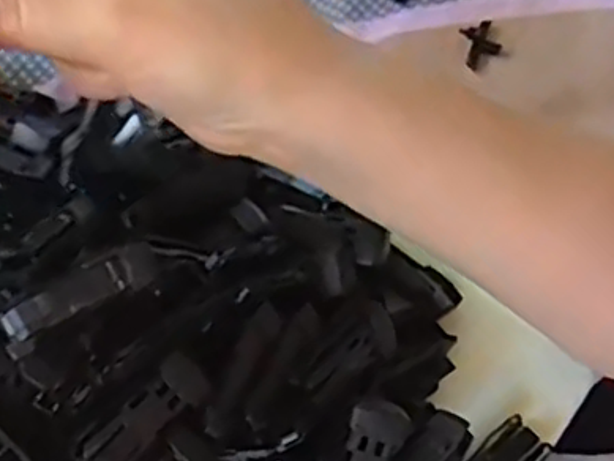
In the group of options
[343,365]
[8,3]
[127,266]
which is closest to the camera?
[8,3]

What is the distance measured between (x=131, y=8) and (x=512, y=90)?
0.230 metres

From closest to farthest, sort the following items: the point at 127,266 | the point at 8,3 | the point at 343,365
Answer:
the point at 8,3 < the point at 127,266 < the point at 343,365

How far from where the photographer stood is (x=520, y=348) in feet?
1.157

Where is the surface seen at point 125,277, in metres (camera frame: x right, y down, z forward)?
(-0.051, 0.013, 0.246)

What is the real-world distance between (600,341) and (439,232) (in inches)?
3.20

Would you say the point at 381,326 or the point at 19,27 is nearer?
the point at 19,27

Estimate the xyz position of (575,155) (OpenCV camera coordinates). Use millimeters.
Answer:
(85, -23, 290)

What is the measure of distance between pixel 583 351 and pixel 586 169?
0.079 meters

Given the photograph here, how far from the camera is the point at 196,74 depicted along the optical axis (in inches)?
9.18

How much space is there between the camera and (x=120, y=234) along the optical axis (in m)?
0.318

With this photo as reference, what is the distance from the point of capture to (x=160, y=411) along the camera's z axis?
0.257 m

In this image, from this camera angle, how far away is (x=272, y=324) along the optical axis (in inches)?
10.99

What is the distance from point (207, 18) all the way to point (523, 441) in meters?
0.204

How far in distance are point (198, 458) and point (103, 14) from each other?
129 millimetres

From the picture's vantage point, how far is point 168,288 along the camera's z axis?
268 millimetres

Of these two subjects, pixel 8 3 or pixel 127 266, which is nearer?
pixel 8 3

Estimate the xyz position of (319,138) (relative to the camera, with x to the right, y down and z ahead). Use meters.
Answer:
(0.003, -0.025, 0.253)

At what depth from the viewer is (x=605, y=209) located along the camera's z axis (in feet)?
0.971

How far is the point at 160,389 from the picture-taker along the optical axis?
0.259 m

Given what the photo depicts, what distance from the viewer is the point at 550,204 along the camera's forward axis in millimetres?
292

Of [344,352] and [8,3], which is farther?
[344,352]

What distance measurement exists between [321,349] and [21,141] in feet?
0.525
